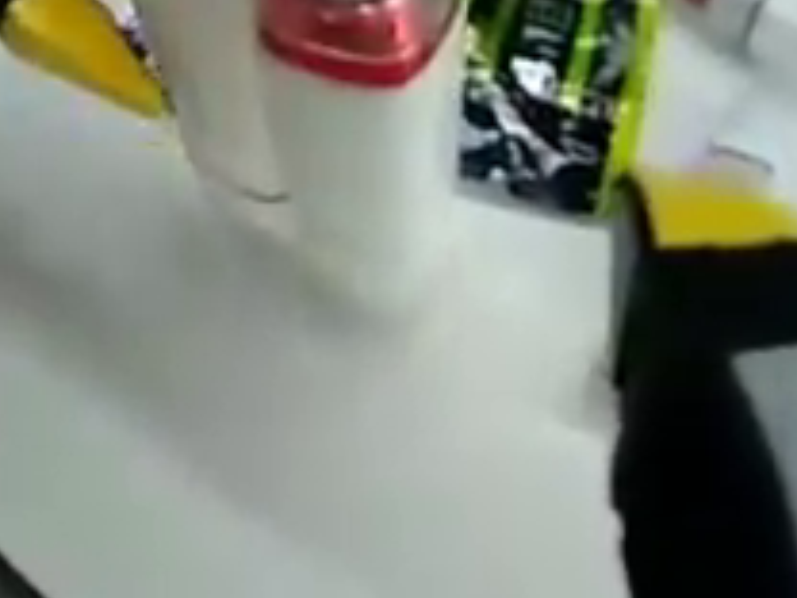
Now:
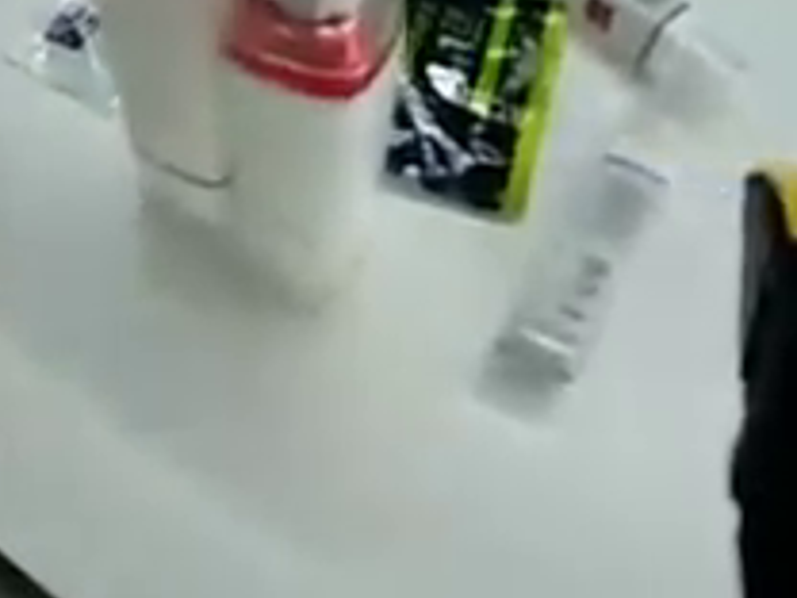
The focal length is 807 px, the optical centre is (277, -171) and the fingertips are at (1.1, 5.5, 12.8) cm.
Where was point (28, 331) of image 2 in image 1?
[84, 367]
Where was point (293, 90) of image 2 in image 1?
[340, 81]
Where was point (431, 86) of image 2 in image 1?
[516, 81]
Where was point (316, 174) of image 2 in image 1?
[375, 178]
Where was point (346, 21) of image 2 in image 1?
out of view
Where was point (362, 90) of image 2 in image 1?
[414, 76]
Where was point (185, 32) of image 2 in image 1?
[226, 28]
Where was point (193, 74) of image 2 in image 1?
[239, 75]
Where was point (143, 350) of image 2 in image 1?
[205, 385]
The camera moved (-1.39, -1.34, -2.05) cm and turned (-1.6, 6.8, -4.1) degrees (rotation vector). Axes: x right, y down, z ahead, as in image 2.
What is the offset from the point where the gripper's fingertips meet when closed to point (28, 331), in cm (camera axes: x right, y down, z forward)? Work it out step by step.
Match in image 1: (84, 367)
Lens distortion: large, but it mostly cancels out here
With the camera's turn undone = (84, 367) rotated by (1.6, -6.8, 4.1) degrees = (-55, 336)
Disparity in x = -55 - 28 = -83 px
Pixels from centre = -55 - 277 = -332 px
Depth = (focal length · move right - pixels from centre · move ahead) / disparity = (807 · (-1.39) - (-332) · (-2.05)) / (-83) = (-1121.73 - 680.6) / (-83) = -1802.33 / (-83) = 21.7 cm
Right of the camera ≈ -8.1 cm
Down from the camera ≈ 16.4 cm
Offset = (right, down, depth) - fingertips = (-8.1, 16.4, 21.7) - (1.1, 5.5, 12.8) = (-9.2, 10.9, 8.9) cm
Would the fingertips close on that exact spot? no
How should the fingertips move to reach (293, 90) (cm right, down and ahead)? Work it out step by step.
Match in image 1: (340, 81)
Lens distortion: small
With the camera's turn undone = (340, 81) rotated by (1.6, -6.8, 4.1) degrees = (227, 57)
Disparity in x = 227 - 293 = -66 px
Pixels from centre = 227 - 277 = -50 px
Depth = (focal length · move right - pixels from centre · move ahead) / disparity = (807 · (-1.39) - (-50) · (-2.05)) / (-66) = (-1121.73 - 102.5) / (-66) = -1224.23 / (-66) = 18.5 cm
Right of the camera ≈ 0.4 cm
Down from the camera ≈ 6.2 cm
Offset = (right, down, depth) - fingertips = (0.4, 6.2, 18.5) - (1.1, 5.5, 12.8) = (-0.7, 0.7, 5.7) cm
Would the fingertips close on that exact spot? no
